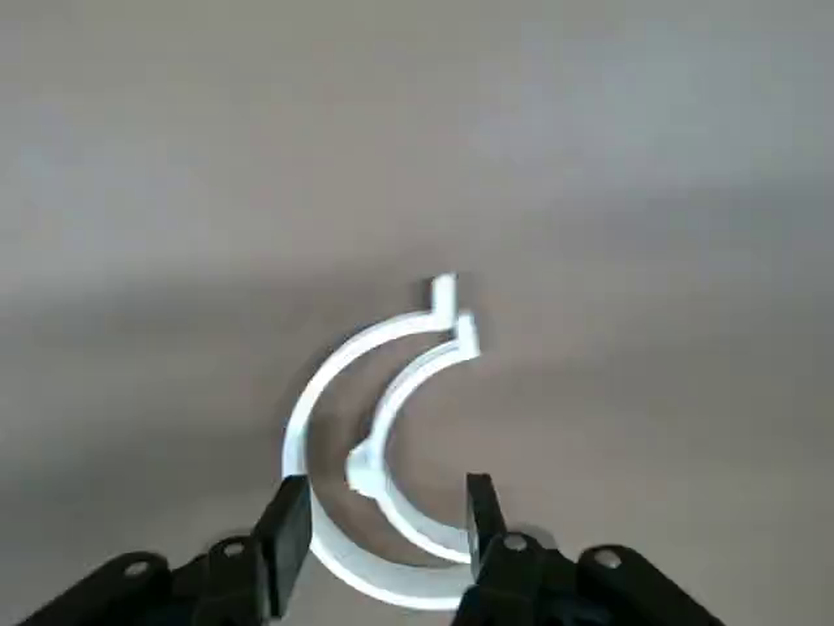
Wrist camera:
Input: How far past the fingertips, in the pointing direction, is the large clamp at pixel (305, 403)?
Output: 106 mm in the pointing direction.
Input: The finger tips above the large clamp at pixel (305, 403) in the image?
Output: No.
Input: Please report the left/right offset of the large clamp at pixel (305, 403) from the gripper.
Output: For the large clamp at pixel (305, 403): 51 mm left.
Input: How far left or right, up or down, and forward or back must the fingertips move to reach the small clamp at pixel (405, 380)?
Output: Approximately 1 mm right, 8 mm up and 110 mm forward.
